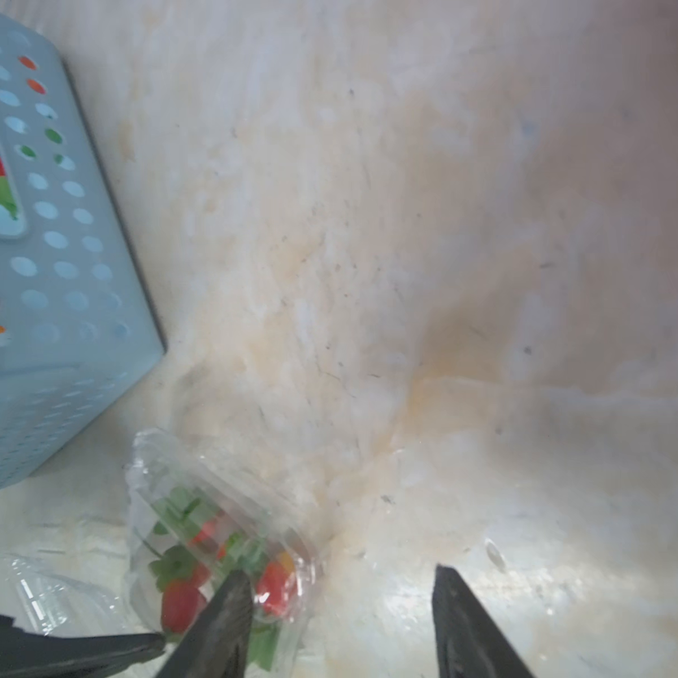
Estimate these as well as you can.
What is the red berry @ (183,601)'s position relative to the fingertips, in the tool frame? left by 73 mm; down by 81 mm; forward by 43 mm
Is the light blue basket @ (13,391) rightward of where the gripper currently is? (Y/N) N
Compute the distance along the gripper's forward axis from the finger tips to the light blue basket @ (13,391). about 66 mm
